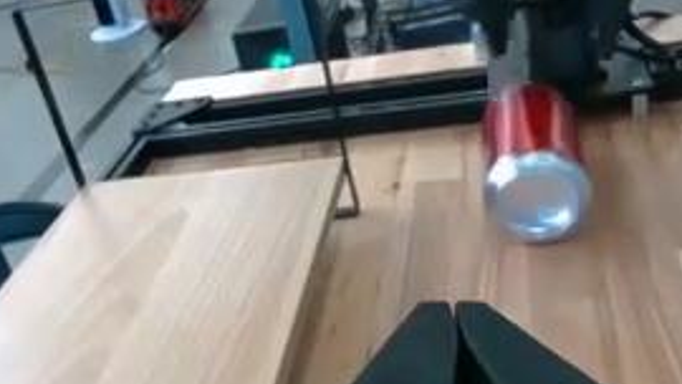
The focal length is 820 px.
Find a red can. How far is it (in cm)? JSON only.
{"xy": [536, 183], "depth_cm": 48.2}
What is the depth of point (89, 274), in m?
0.49
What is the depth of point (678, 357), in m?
0.41
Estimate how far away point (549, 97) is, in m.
0.52
